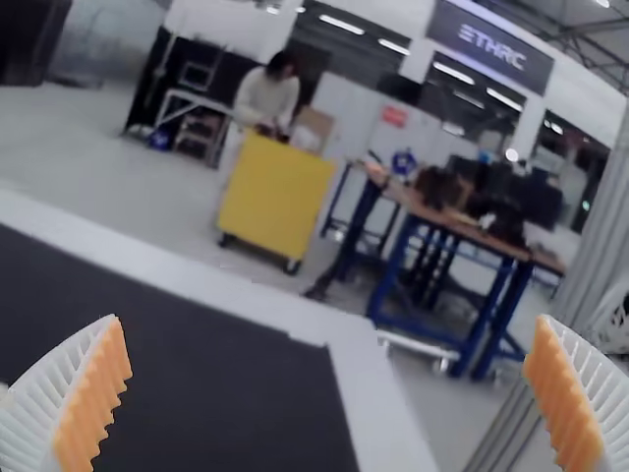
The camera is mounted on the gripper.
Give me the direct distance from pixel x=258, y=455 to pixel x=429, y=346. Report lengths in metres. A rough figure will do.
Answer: about 2.9m
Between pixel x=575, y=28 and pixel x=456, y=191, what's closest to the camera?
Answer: pixel x=456, y=191
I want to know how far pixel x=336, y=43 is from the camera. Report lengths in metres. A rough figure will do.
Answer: about 6.1m
